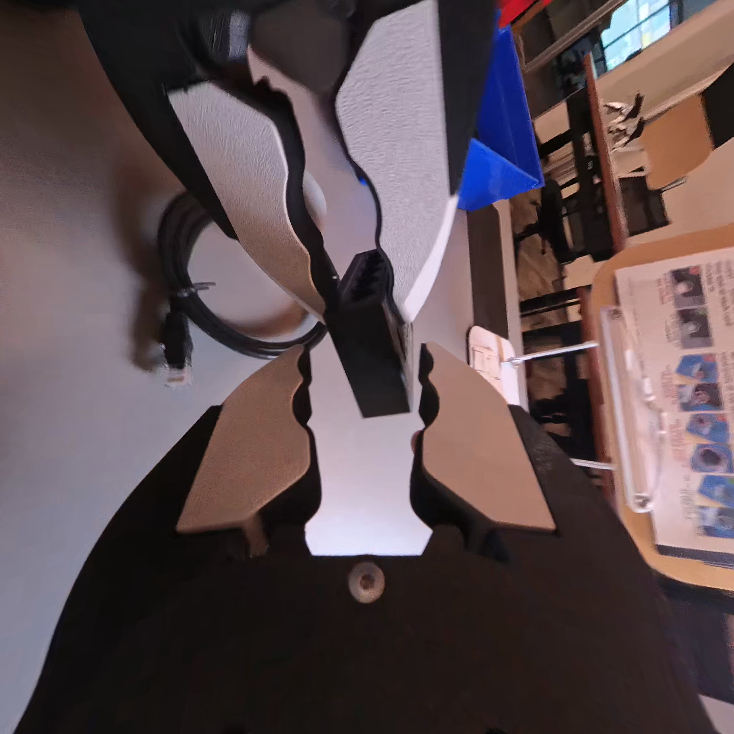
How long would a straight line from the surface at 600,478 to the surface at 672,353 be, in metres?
1.354 meters
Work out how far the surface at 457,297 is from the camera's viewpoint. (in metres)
0.418 meters
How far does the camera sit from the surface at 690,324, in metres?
0.306 meters
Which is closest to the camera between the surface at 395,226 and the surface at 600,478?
The surface at 395,226
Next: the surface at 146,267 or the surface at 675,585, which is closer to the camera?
The surface at 146,267
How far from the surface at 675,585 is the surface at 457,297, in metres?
1.421 meters
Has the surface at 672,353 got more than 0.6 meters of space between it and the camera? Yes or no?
No
